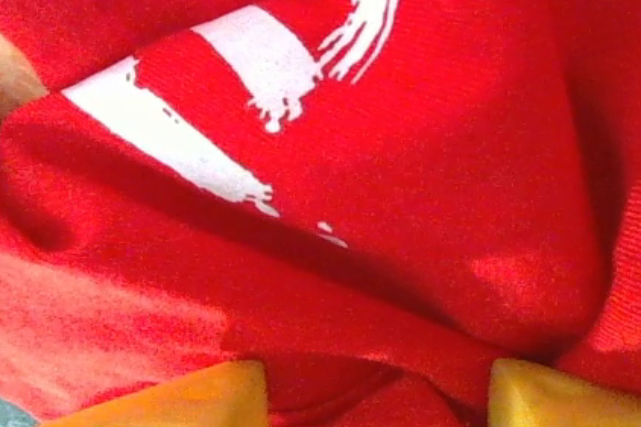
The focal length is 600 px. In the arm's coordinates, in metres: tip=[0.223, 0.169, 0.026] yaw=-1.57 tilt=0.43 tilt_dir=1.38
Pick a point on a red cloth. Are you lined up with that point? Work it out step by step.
Red cloth: pixel (587, 161)
Going straight down, the gripper lands at: (382, 379)
Offset right in the picture ≈ 0.026 m
Offset up in the picture ≈ 0.041 m
Picture right, in the arm's axes = (cos(yaw), sin(yaw)) = (cos(-1.57), sin(-1.57)) = (0.001, -1.000)
Picture up, in the arm's axes = (-sin(yaw), cos(yaw)) = (1.000, 0.001)
Move = offset right · picture right + offset up · picture up = 0.026 · (0.001, -1.000) + 0.041 · (1.000, 0.001) = (0.041, -0.026) m
Target = tip + move = (0.223, 0.169) + (0.041, -0.026) = (0.264, 0.143) m
Length of the move = √(0.041² + (-0.026)²) = 0.049 m
Lined up (within 0.02 m)? 0.049 ≥ 0.02, so no
